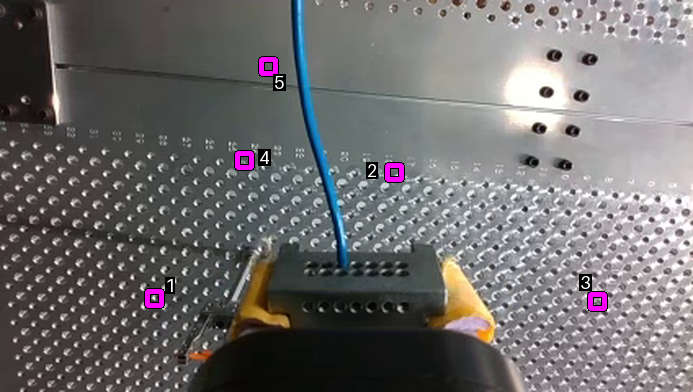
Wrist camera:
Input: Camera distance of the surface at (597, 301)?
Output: 0.488 meters
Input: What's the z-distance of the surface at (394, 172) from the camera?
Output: 0.444 meters
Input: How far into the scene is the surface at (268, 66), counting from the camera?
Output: 0.415 meters
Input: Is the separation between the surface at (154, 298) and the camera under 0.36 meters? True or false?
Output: false
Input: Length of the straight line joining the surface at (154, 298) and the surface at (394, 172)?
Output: 0.262 meters
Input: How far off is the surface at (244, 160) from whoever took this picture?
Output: 0.441 meters
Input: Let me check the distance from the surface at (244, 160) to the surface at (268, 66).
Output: 0.085 meters
